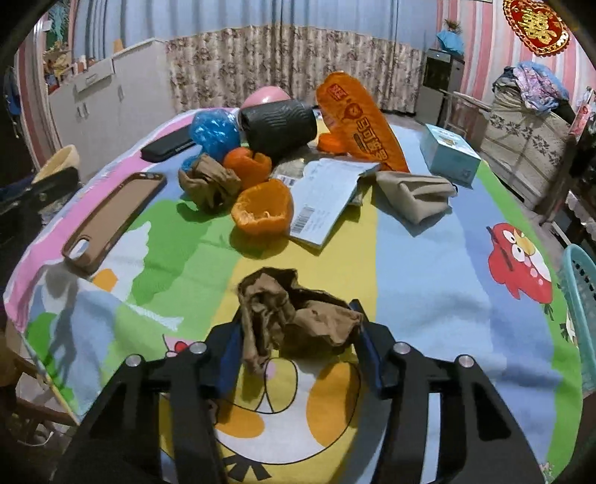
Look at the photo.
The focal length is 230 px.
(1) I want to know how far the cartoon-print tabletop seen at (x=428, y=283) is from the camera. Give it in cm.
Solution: Maybe 14.6 centimetres.
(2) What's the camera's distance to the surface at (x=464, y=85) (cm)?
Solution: Depth: 162.3 centimetres.
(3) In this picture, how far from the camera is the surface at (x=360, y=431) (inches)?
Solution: Estimated at 3.0 inches.
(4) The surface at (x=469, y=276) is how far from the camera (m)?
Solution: The camera is 0.149 metres from the surface at (x=469, y=276).
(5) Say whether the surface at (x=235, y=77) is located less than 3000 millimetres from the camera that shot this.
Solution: Yep
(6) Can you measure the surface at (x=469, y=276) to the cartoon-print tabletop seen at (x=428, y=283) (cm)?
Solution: I get 4.6 centimetres.
